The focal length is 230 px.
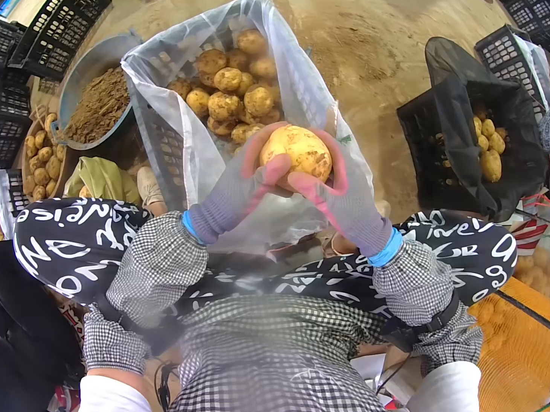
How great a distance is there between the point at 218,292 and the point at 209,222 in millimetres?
156

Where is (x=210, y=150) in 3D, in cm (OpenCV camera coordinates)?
(-14.2, -12.5, 49.2)

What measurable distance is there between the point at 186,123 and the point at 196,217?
0.24 m

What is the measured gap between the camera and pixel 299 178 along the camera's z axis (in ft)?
0.81

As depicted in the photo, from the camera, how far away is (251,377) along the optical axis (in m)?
0.19

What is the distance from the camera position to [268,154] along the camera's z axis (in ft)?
0.86

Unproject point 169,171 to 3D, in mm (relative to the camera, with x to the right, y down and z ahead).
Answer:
(-207, -70, 421)

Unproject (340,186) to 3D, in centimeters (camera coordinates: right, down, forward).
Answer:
(7.4, -2.2, 25.3)

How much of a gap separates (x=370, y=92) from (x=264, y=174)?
2.125 feet

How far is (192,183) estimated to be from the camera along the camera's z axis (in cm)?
41.8

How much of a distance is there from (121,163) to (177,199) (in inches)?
17.10

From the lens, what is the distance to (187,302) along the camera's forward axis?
0.34 m

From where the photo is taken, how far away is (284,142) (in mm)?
250

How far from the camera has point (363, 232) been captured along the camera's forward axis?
0.26 m

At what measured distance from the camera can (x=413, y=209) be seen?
2.208ft

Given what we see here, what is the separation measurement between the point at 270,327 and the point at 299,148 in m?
0.25

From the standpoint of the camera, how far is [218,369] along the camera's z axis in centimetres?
21.2
